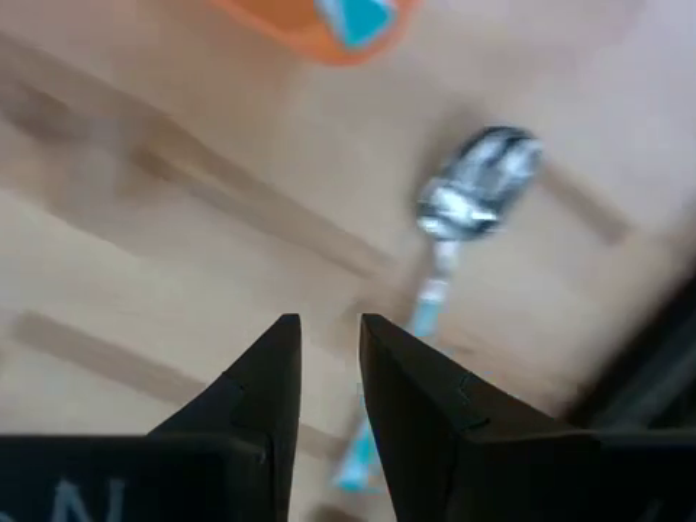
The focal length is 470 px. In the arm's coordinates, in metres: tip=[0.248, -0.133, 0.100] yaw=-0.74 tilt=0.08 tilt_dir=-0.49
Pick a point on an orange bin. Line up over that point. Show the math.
Orange bin: at (287, 21)
Where the gripper would land: (302, 219)
Offset right in the image ≈ -0.006 m
Offset up in the image ≈ 0.079 m
Image right, in the arm's axes = (cos(yaw), sin(yaw)) = (cos(-0.74), sin(-0.74)) = (0.738, -0.674)
Image up, in the arm's axes = (-sin(yaw), cos(yaw)) = (0.674, 0.738)
Move = offset right × image right + offset up × image up = -0.006 × (0.738, -0.674) + 0.079 × (0.674, 0.738) = (0.049, 0.062) m
Goal = tip + move = (0.248, -0.133) + (0.049, 0.062) = (0.297, -0.071) m
Distance to move = √(0.049² + 0.062²) = 0.079 m
Lined up before moving (within 0.02 m)? 0.079 ≥ 0.02, so no
